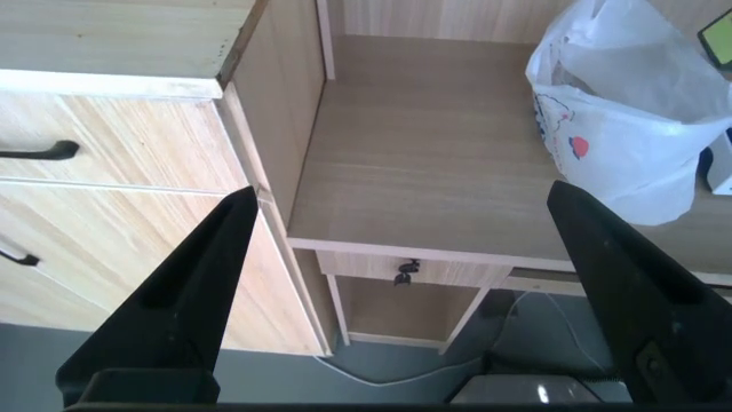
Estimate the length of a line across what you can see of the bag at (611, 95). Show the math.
Real span ≈ 26.2 cm
Endpoints: (545, 33), (695, 173)
Apparent span = √((695 − 545)² + (173 − 33)²) = 205 px
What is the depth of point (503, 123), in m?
0.610
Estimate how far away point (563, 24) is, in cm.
54.6
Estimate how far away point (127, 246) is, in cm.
52.5
